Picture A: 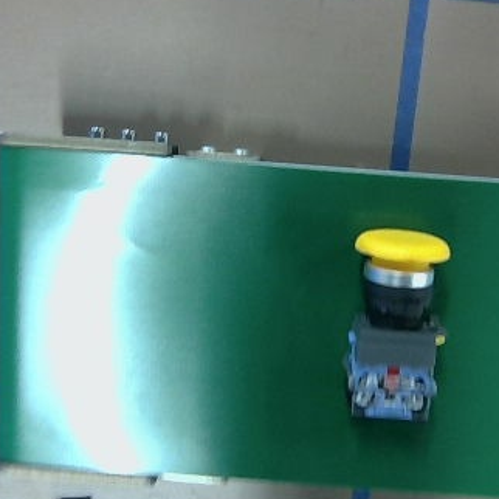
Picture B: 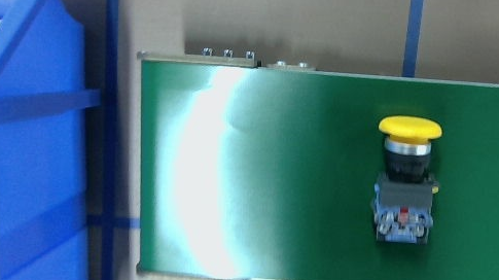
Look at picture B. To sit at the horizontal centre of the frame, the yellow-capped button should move left.
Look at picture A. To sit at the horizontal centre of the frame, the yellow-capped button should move left.
